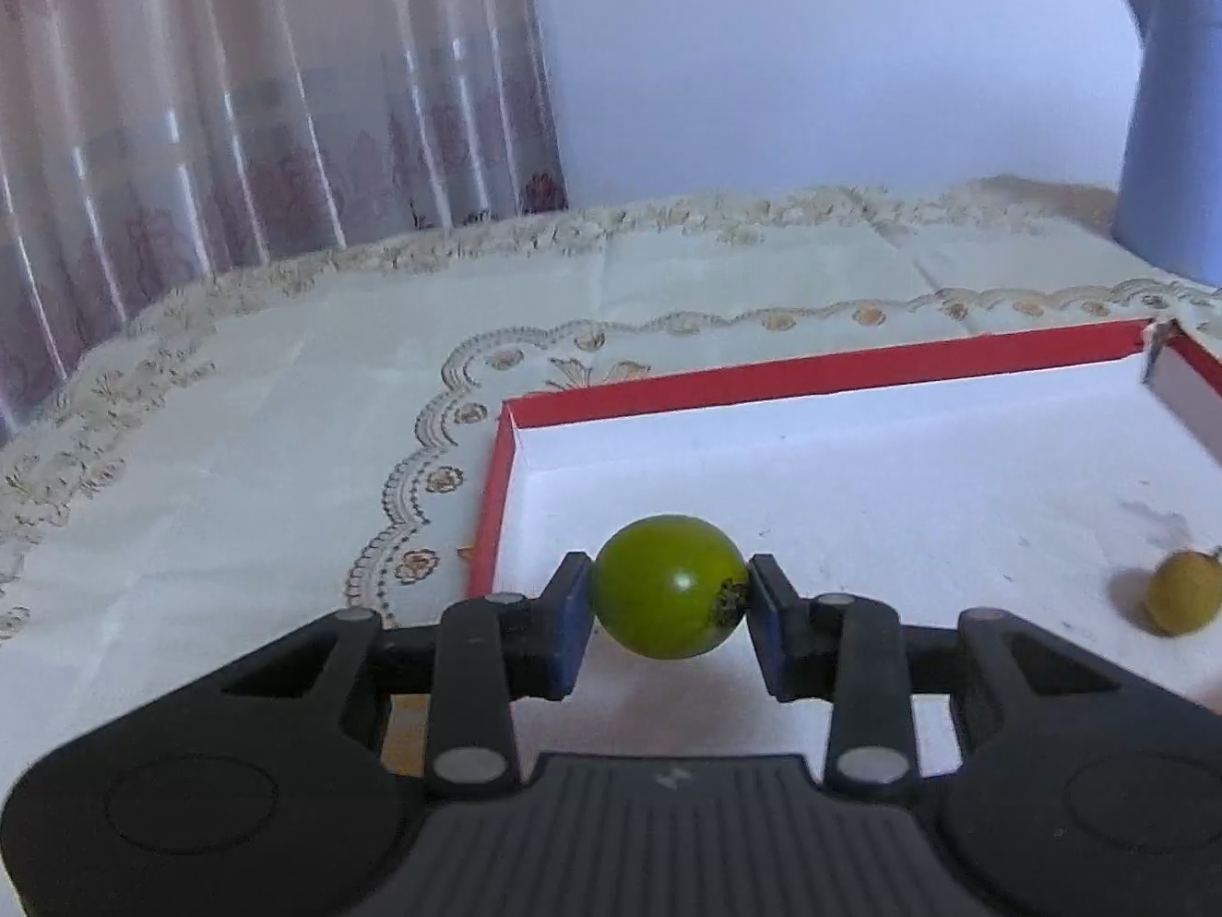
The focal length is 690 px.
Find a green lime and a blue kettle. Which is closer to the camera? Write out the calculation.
Green lime: at (669, 589), depth ≈ 13.2 cm
Blue kettle: at (1206, 197), depth ≈ 38.4 cm
Compare the depths: 13.2 < 38.4
Closer to the camera: green lime
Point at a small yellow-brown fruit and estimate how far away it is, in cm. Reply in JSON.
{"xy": [1186, 589], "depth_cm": 17.1}
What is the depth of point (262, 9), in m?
0.668
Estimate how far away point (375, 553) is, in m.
0.252
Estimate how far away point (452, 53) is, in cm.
102.8
